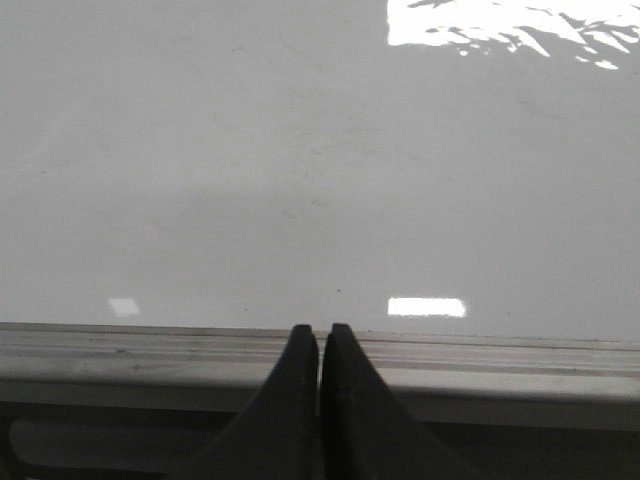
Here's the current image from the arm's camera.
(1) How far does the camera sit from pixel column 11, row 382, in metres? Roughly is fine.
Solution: 0.18
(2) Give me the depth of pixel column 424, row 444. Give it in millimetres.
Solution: 70
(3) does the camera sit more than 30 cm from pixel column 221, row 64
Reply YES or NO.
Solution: NO.
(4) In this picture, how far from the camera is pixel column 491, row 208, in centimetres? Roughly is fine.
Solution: 18
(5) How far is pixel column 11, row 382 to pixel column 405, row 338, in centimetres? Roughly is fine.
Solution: 14
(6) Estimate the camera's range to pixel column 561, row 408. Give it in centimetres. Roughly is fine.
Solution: 17
